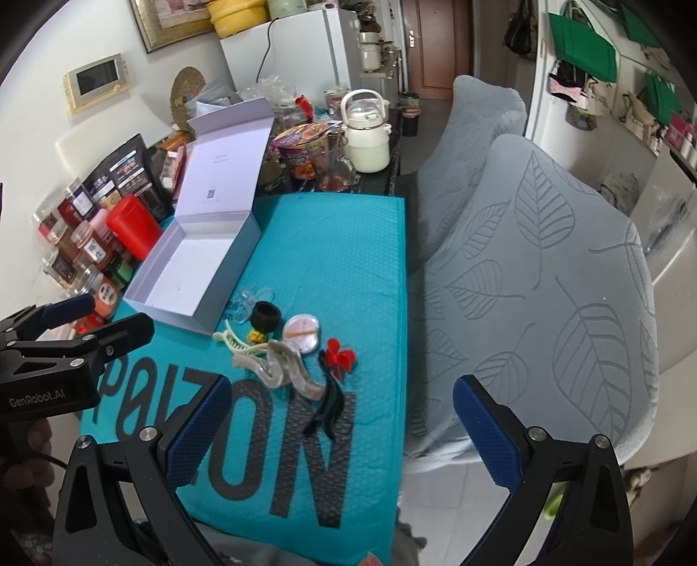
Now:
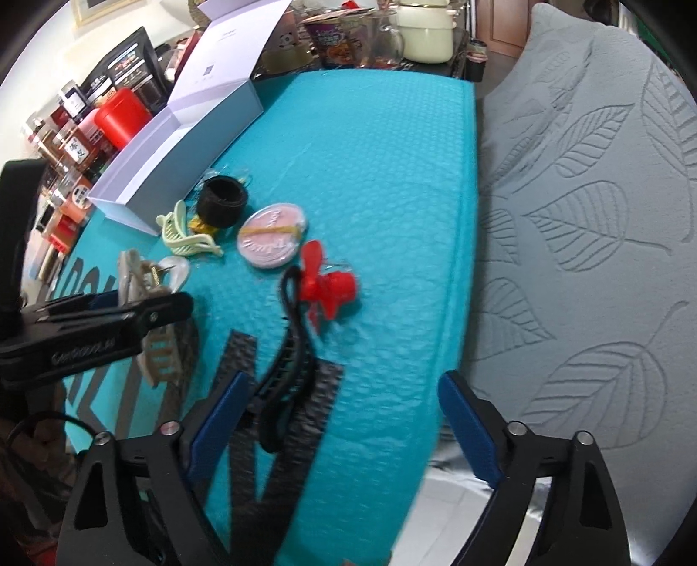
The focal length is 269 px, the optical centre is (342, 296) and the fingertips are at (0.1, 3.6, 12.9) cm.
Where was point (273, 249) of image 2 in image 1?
[306, 344]
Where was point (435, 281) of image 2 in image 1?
[391, 345]
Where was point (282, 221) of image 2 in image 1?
[306, 326]
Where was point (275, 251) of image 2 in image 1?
[307, 345]
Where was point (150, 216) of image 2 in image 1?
[206, 323]
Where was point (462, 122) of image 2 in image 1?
[397, 241]
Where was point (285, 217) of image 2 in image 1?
[308, 324]
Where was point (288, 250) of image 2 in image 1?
[315, 342]
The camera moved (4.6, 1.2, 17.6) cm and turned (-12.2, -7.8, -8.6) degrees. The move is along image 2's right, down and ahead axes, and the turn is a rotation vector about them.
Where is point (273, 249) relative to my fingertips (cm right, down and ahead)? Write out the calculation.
Same point in image 1: (306, 344)
Lens distortion: small
With the camera's turn undone = (306, 344) rotated by (12.2, 7.8, 8.6) degrees = (341, 283)
Parallax in x = 341 - 273 = 68 px
Pixels from centre = 341 - 342 = -1 px
Depth = (focal length * move right - pixels from centre * move ahead) / parallax = (269 * 4.6 - (-1) * 17.6) / 68 = (1237.4 - (-17.6)) / 68 = 1255 / 68 = 18.5 cm
Right of the camera ~ -5.0 cm
Down from the camera ~ -3.4 cm
From the fingertips = (right, down, depth) - fingertips = (-5.0, -3.4, 18.5) - (0.1, 3.6, 12.9) = (-5.1, -7.0, 5.6) cm
Between the fingers? no
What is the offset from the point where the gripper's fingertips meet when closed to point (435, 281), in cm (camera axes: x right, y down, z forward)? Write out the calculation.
Same point in image 1: (391, 345)
Lens distortion: too large to triangulate
Depth ~ 15.5 cm
Right of the camera ~ 5.6 cm
Down from the camera ~ -0.9 cm
From the fingertips = (right, down, depth) - fingertips = (5.6, -0.9, 15.5) - (0.1, 3.6, 12.9) = (5.5, -4.5, 2.6) cm
Between the fingers? no
